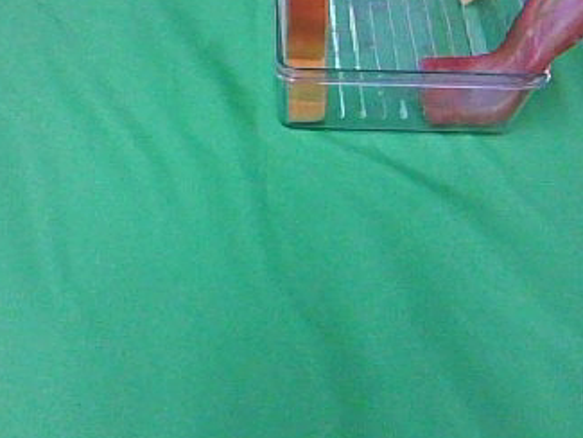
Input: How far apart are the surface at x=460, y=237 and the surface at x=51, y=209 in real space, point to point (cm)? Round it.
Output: 19
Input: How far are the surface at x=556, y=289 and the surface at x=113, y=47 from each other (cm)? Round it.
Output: 26
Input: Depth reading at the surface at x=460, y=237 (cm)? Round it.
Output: 43
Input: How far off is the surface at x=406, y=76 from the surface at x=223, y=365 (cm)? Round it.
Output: 16
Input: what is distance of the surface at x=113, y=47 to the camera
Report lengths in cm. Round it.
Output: 48
